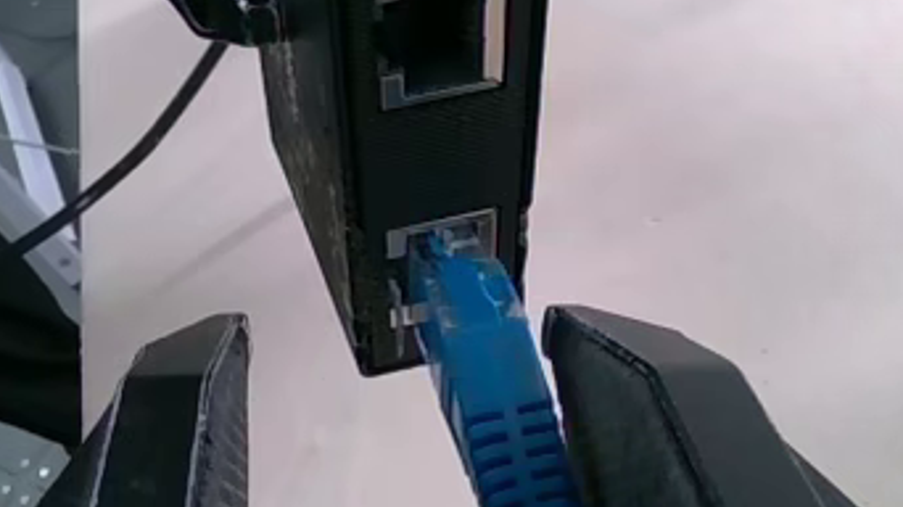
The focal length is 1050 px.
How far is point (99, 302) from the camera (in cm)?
32.6
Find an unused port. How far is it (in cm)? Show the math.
Location: (439, 33)
Endpoints: (376, 25), (505, 25)
Size in pixels = 505 − 376 = 129 px
Real size ≈ 1.2 cm
Depth = focal length × real size ÷ size in pixels = 1050 × 1.2 ÷ 129 = 9.8 cm
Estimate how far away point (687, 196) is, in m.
0.254
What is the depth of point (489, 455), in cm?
8.8
